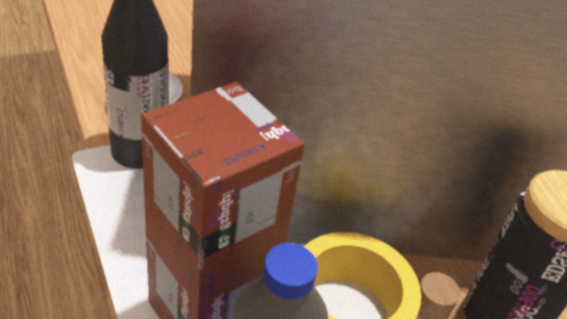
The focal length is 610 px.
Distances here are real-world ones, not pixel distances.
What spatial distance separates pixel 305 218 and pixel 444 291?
132 mm

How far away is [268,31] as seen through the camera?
1.381 ft

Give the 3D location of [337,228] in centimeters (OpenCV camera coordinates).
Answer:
(4.9, 6.3, 55.8)

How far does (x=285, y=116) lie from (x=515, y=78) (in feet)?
0.560

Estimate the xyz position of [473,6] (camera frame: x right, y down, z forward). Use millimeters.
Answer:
(126, -102, 405)

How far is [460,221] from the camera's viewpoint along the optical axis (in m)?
0.547

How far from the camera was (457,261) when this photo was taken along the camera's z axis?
582 mm

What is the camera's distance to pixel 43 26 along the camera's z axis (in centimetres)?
221.3

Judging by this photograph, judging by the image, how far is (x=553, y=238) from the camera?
0.429 m

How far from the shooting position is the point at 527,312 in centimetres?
47.4

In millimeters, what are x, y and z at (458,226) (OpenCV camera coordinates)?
(156, 60, 552)

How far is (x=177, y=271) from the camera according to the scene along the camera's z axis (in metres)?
0.419

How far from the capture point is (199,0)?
40.9 centimetres

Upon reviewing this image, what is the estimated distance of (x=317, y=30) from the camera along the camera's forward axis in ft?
1.376

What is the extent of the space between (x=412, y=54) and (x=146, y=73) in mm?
242
